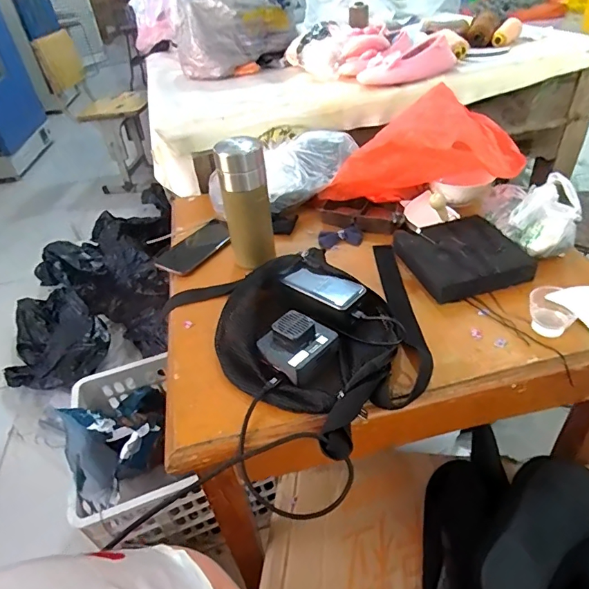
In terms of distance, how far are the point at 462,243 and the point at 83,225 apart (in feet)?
6.140

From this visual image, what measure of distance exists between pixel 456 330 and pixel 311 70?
2.431ft

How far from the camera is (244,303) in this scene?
59.8 centimetres

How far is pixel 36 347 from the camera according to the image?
1291 millimetres

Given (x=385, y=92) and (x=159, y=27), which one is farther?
(x=159, y=27)

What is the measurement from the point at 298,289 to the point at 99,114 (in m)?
1.828

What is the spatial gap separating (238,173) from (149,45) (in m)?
1.092

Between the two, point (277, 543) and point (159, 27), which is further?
point (159, 27)

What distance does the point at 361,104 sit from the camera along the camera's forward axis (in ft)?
3.041

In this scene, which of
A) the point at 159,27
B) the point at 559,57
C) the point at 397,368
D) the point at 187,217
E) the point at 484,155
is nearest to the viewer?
the point at 397,368

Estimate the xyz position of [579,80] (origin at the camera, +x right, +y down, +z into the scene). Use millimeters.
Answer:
(675, -507, 1042)

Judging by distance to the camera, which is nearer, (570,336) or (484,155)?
(570,336)

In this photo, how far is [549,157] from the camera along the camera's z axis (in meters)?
1.153

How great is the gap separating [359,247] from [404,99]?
0.404m

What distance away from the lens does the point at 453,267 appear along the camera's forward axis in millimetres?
612

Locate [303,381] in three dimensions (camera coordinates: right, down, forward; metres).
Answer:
(0.011, 0.100, 0.504)

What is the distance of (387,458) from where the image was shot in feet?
2.357

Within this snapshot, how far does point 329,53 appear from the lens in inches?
39.52

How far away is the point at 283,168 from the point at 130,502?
25.51 inches

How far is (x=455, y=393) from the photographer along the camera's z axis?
19.40 inches

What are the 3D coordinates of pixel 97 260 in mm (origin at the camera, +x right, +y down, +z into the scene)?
(-720, -123, 1610)

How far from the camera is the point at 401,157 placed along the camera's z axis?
71.8 centimetres

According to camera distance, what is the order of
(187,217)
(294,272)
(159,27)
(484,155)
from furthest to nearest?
1. (159,27)
2. (187,217)
3. (484,155)
4. (294,272)
